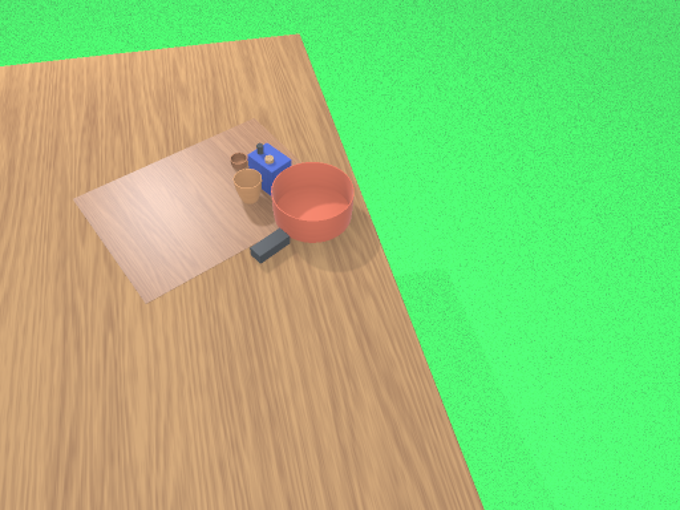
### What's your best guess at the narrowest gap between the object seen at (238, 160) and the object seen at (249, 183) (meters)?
0.057 metres

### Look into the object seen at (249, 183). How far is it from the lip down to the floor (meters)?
0.042 metres

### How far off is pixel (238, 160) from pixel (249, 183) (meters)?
0.086 metres

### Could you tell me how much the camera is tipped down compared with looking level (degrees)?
52°

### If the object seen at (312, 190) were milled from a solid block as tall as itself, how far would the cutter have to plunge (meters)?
0.058 metres

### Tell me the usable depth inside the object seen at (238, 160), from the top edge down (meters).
0.012 metres

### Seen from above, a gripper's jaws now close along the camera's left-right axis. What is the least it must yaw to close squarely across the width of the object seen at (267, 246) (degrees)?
43°

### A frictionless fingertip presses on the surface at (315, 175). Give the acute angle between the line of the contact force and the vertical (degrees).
88°

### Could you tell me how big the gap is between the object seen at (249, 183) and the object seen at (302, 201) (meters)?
0.026 metres

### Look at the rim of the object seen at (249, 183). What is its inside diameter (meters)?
0.050 metres

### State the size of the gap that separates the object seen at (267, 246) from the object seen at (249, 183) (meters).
0.088 metres

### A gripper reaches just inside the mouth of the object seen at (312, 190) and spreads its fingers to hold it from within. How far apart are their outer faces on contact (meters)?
0.146 metres

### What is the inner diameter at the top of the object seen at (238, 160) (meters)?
0.031 metres

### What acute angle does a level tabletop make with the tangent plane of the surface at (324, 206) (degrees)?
0°

